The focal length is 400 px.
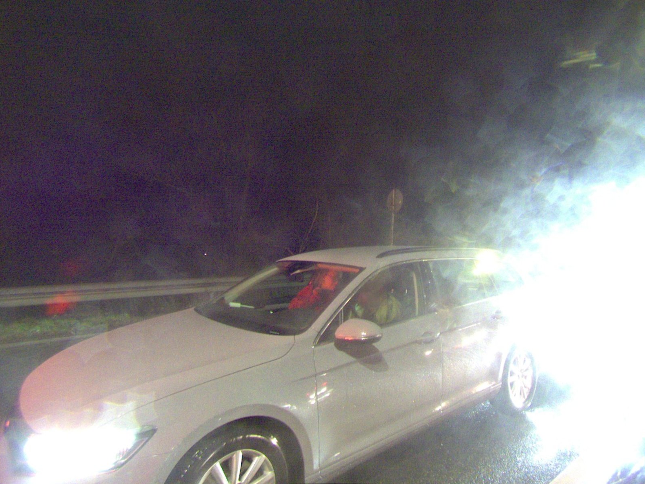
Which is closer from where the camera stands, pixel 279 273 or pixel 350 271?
pixel 350 271

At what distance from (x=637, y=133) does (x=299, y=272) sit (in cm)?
5367

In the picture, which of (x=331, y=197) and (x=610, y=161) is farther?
(x=610, y=161)

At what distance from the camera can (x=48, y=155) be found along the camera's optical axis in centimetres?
1325

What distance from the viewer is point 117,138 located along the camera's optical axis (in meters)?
14.2

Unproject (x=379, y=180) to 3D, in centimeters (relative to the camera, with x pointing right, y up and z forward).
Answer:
(337, 348, 2347)

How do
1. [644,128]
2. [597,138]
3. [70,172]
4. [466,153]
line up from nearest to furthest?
[70,172] → [466,153] → [644,128] → [597,138]

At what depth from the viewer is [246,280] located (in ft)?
11.8

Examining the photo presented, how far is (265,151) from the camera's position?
16.8m

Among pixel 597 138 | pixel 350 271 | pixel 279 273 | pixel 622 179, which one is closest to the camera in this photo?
pixel 350 271

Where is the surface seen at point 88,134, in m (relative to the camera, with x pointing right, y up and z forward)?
(-7.74, 3.44, 13.48)

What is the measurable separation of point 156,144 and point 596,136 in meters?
48.8

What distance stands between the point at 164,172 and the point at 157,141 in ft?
7.67

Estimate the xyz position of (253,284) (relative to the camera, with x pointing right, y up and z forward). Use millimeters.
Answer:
(-620, -371, 3624)

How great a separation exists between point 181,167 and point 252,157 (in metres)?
3.45

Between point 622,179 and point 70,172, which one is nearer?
point 70,172

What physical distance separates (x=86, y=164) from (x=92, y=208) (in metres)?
1.61

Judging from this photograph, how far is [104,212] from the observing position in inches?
545

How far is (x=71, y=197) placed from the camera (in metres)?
14.8

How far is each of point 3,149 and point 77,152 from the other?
1149 cm

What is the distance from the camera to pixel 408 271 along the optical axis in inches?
120

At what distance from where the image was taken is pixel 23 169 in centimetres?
2161

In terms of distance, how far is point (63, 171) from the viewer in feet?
44.9
